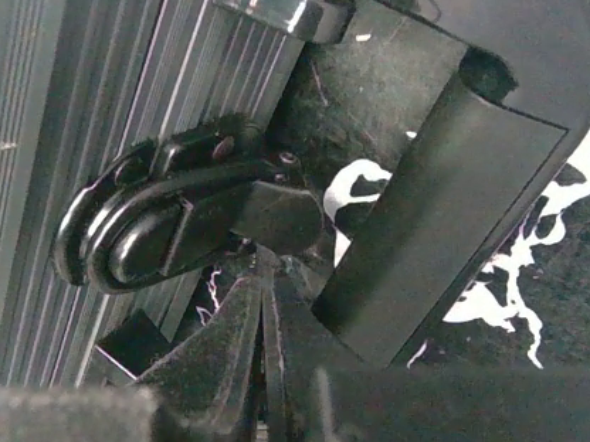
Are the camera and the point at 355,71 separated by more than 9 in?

No.

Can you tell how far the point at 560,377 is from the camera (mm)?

35 mm.

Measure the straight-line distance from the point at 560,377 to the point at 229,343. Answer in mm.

It's about 69 mm.

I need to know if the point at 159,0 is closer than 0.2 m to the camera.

Yes.

